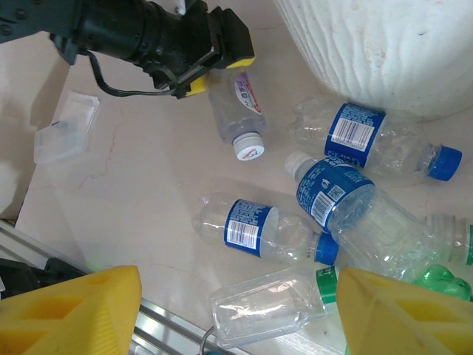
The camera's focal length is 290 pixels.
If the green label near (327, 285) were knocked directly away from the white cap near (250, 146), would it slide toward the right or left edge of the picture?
right
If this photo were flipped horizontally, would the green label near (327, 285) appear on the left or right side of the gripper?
left
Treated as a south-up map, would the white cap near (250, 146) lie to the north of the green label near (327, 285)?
no
